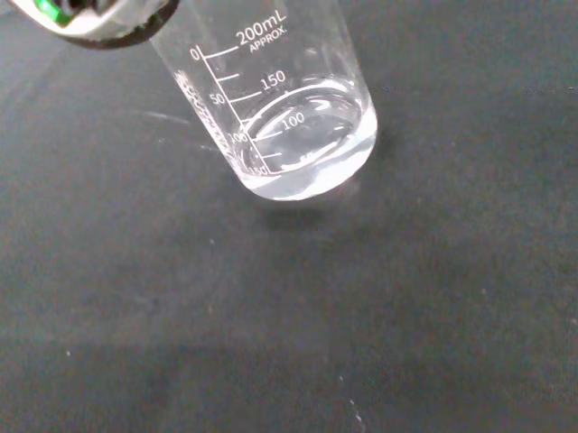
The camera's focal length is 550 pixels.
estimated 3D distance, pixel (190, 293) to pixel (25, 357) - 2.9 inches
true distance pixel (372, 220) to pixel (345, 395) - 2.6 inches
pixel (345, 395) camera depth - 6.3 inches
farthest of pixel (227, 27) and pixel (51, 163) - pixel (51, 163)
